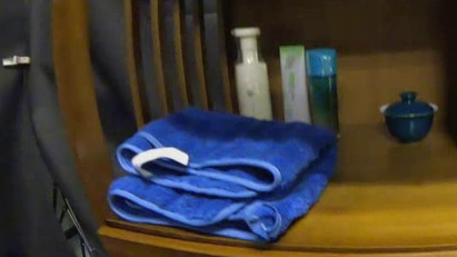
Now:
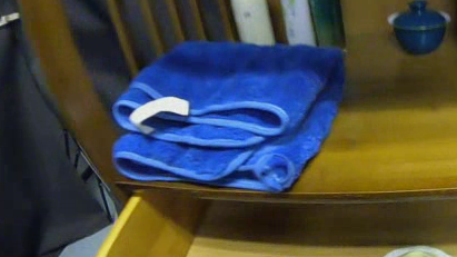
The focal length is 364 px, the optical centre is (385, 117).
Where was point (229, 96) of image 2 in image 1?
[227, 154]
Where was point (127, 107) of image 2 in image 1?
[130, 151]
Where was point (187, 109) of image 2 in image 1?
[186, 160]
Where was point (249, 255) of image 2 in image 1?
out of view
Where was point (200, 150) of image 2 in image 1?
[194, 197]
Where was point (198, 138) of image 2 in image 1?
[194, 186]
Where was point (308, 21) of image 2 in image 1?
[305, 105]
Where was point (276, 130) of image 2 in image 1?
[268, 187]
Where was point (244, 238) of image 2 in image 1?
out of view
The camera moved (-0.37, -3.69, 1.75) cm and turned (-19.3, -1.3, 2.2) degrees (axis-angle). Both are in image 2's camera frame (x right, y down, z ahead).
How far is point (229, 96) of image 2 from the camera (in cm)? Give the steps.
Match in image 1: (227, 154)
Lens distortion: too large to triangulate
Depth ~ 26.2 cm
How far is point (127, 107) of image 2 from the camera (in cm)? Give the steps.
Match in image 1: (130, 151)
Lens distortion: too large to triangulate
Depth ~ 25.0 cm
